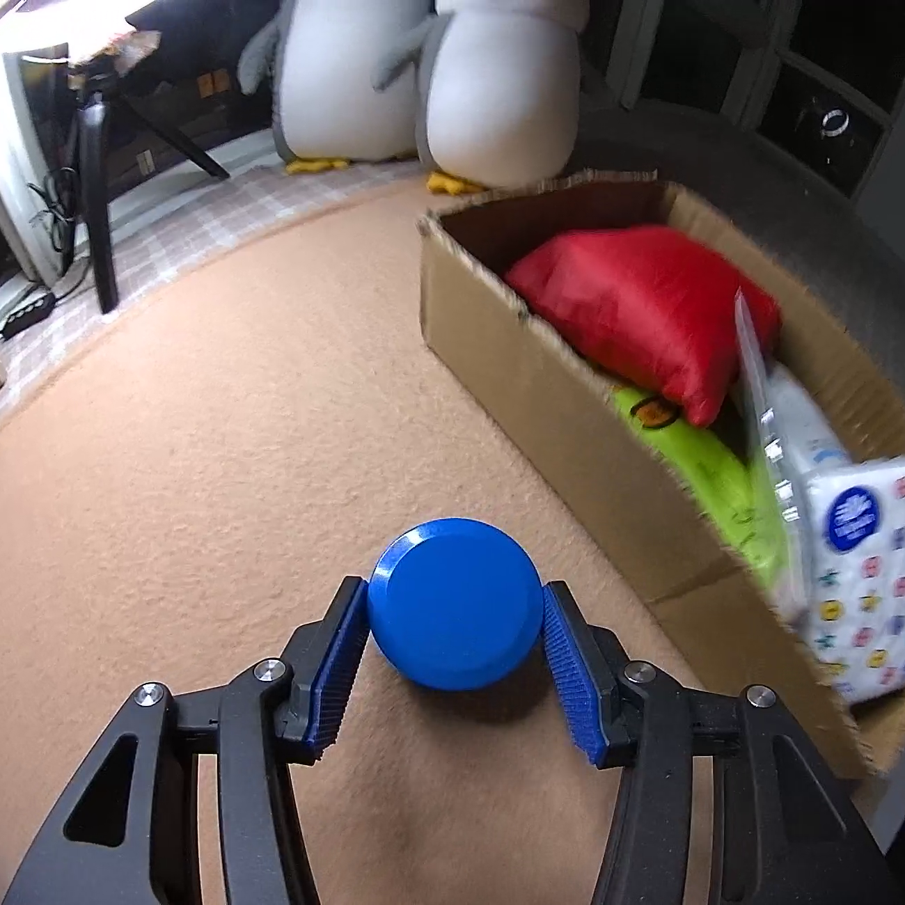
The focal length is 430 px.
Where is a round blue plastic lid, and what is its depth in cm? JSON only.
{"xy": [454, 595], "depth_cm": 11.5}
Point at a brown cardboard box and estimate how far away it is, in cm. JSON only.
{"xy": [543, 394], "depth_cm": 12.9}
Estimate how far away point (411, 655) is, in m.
0.109
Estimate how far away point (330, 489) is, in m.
0.158
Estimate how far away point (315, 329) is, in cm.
19.6
